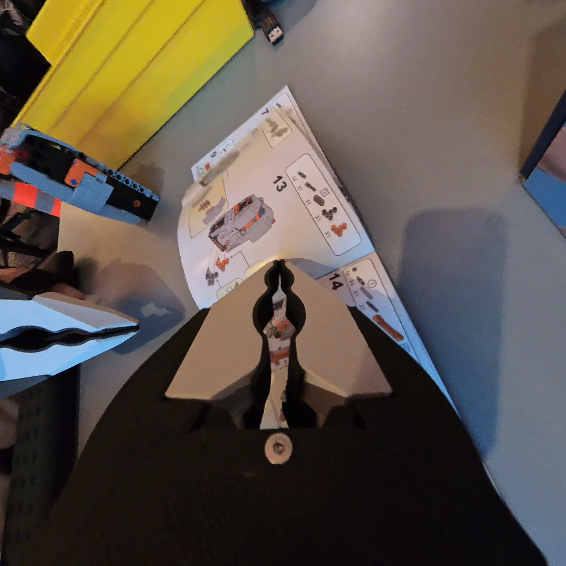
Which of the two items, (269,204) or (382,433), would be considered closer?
(382,433)

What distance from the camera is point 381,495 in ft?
0.143

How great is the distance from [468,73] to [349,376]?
20.1 centimetres

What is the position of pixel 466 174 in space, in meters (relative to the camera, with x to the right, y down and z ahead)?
(0.106, -0.062, 0.137)

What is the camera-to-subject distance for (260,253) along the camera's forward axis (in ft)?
0.529

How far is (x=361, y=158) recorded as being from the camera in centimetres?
16.9

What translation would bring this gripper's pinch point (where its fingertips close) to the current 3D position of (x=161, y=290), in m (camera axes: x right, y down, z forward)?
(-0.122, 0.020, 0.087)

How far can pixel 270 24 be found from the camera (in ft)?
0.776

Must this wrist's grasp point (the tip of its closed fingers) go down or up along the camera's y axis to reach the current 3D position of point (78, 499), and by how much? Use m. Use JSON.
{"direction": "down", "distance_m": 0.055}

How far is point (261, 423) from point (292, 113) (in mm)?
246

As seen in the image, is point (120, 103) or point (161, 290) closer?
point (161, 290)

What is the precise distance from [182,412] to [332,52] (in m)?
0.278

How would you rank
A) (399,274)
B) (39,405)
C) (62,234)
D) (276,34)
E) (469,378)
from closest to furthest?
(469,378) → (399,274) → (276,34) → (39,405) → (62,234)

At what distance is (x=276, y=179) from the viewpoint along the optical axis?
163 millimetres

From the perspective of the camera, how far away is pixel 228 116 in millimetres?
250

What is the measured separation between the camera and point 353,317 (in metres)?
0.091

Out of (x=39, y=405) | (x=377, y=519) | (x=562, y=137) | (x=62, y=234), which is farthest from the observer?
(x=62, y=234)

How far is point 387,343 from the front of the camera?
0.080 m

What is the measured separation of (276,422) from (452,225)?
15.9cm

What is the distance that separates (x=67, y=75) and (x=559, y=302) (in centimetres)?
41.5

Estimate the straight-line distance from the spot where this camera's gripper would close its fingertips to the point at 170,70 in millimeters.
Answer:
271

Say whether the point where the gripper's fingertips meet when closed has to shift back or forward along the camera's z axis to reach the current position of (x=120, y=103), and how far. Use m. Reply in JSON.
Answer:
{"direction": "forward", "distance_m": 0.114}

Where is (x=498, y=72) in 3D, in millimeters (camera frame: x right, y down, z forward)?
(127, -125, 140)

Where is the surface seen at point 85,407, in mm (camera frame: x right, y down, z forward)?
(-213, 134, 257)

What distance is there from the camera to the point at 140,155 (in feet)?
1.051

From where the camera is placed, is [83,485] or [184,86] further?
[184,86]

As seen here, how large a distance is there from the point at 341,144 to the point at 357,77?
0.059 m
